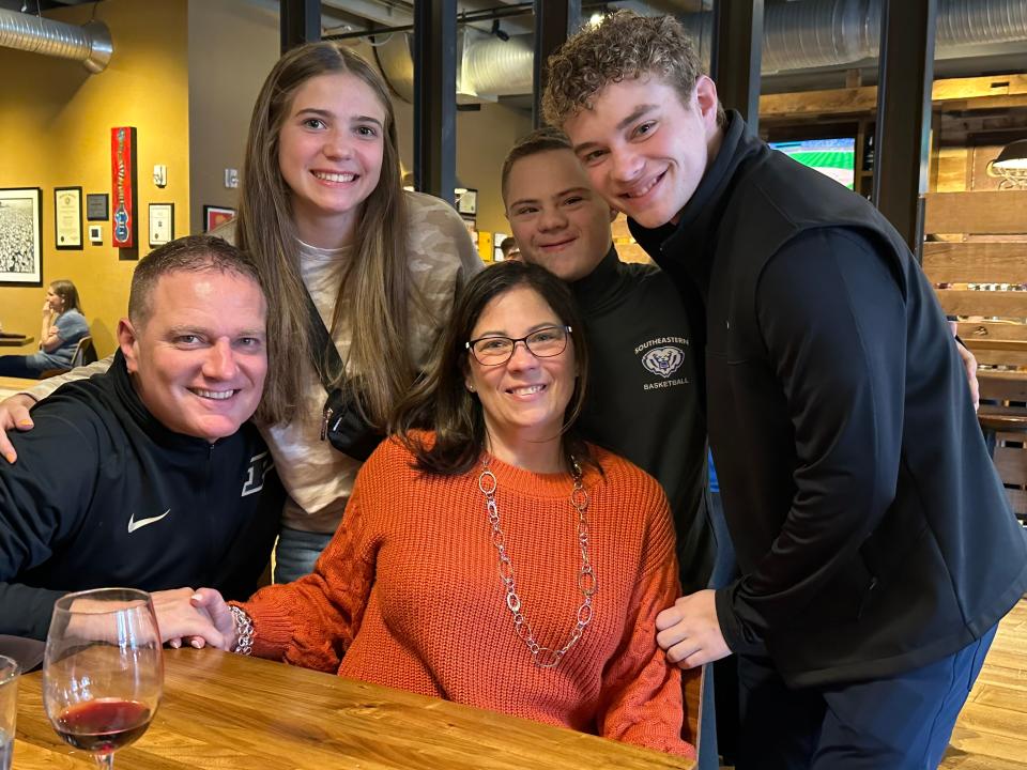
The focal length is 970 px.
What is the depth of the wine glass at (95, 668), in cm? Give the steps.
Endpoints: (102, 589), (102, 769)
Real span ≈ 18.2 cm
Span in pixels = 769 − 589 = 180 px
Distance from the camera = focal length × real span / span in pixels = 970 × 18.2 / 180 = 98.1 cm
